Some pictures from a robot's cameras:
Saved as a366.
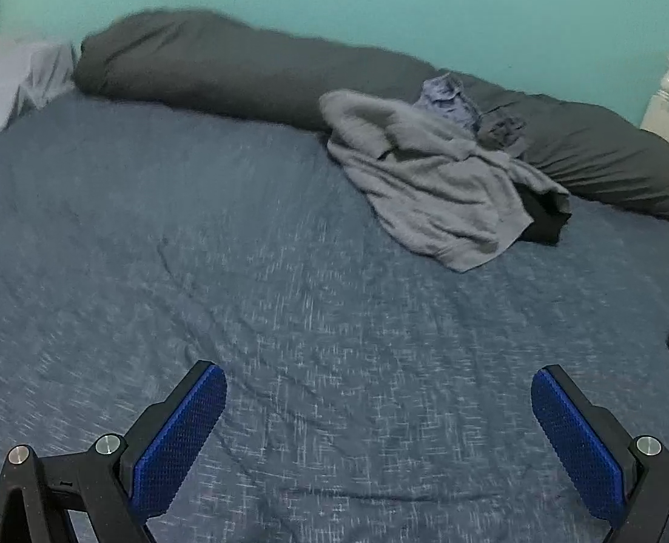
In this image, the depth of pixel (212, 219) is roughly 512 millimeters.
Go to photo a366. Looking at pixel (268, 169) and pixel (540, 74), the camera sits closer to pixel (268, 169).
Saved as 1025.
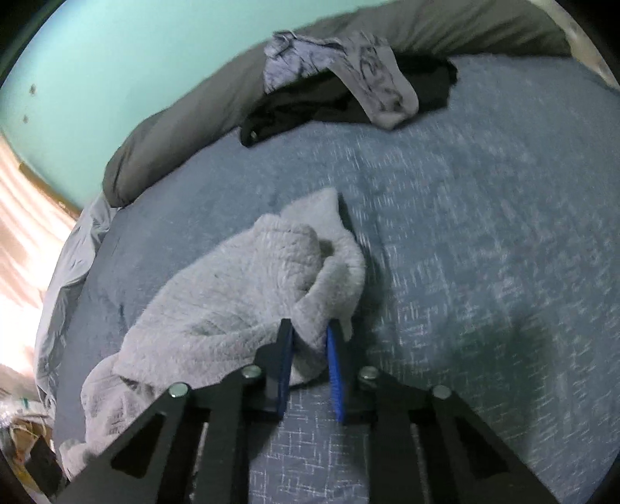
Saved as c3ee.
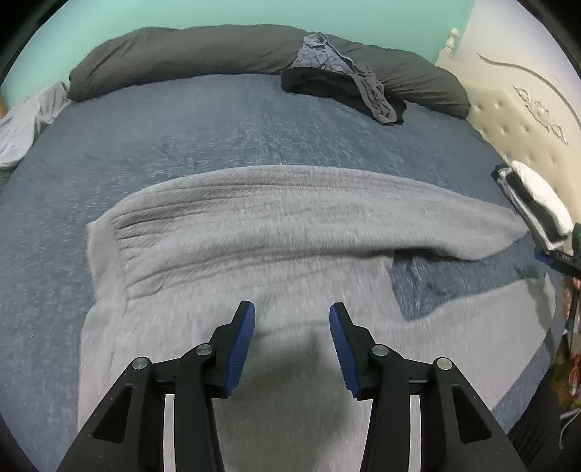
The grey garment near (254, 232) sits 232 millimeters from the camera.
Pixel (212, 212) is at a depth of 244 millimeters.
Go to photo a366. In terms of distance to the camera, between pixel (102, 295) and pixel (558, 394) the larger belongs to pixel (102, 295).
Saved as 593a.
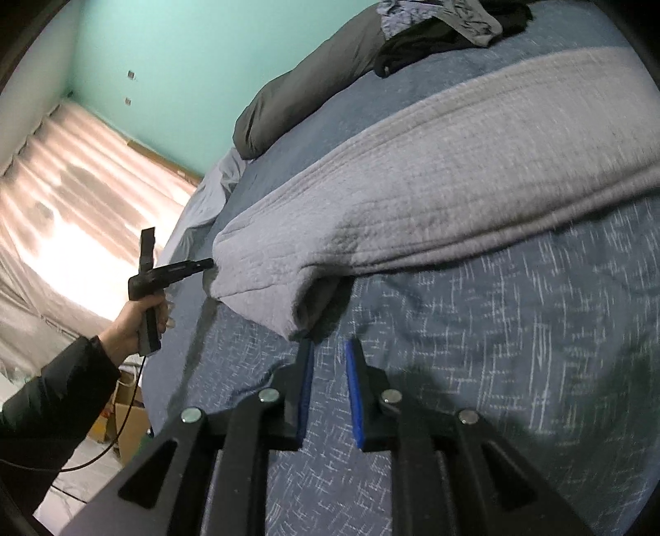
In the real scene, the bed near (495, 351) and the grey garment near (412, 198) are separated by 103 millimeters, point to point.
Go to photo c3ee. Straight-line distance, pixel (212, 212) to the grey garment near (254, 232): 58 millimeters.
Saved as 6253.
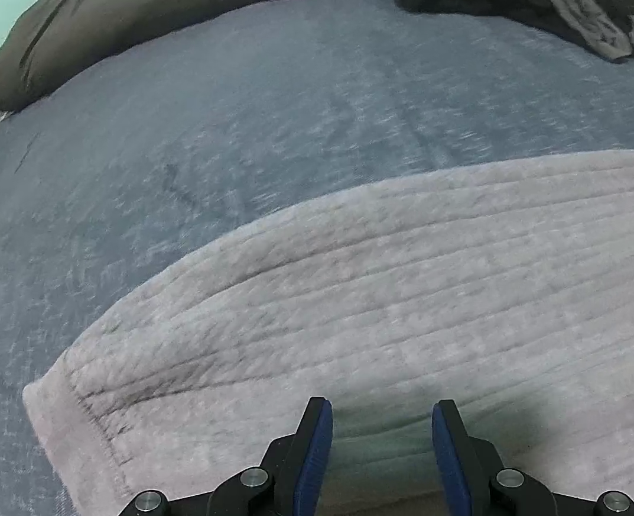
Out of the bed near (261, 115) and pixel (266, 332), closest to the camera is pixel (266, 332).
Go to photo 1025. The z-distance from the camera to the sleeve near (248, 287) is 171 millimeters.
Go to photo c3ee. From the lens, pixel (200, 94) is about 445 millimeters away.
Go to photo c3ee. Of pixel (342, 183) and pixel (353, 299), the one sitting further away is pixel (342, 183).
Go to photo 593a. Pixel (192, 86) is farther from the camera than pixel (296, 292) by 789 millimeters.
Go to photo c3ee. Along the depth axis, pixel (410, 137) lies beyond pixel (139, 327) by 348 millimeters.
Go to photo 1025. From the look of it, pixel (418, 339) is 133 millimeters from the camera.
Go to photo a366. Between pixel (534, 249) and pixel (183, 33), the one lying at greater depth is pixel (183, 33).
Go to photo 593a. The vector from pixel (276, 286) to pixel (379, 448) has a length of 184 millimeters.
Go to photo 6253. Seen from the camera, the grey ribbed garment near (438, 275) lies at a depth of 157 millimeters.
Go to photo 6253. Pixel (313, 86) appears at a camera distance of 299 millimeters.
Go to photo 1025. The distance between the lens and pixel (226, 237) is 284 millimeters.
